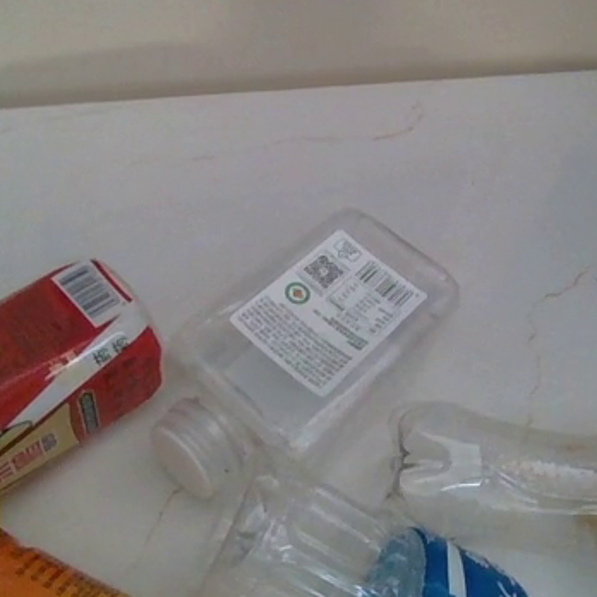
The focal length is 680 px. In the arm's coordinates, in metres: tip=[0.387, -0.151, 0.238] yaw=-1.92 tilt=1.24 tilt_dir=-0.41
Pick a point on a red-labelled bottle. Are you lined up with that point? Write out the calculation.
Red-labelled bottle: pixel (541, 491)
Where the gripper would land, going straight down: below the image
Error right in the image ~ 0.123 m
Error up in the image ~ 0.086 m
Image right, in the arm's axes = (cos(yaw), sin(yaw)) = (cos(-1.92), sin(-1.92)) = (-0.342, -0.940)
Image up, in the arm's axes = (-sin(yaw), cos(yaw)) = (0.940, -0.342)
Move = error right * image right + error up * image up = 0.123 * (-0.342, -0.940) + 0.086 * (0.940, -0.342) = (0.039, -0.145) m
New position = tip + move = (0.387, -0.151) + (0.039, -0.145) = (0.426, -0.296) m
Length of the move = sqrt(0.039**2 + (-0.145)**2) = 0.150 m
Lined up (within 0.02 m)? 0.150 >= 0.02, so no
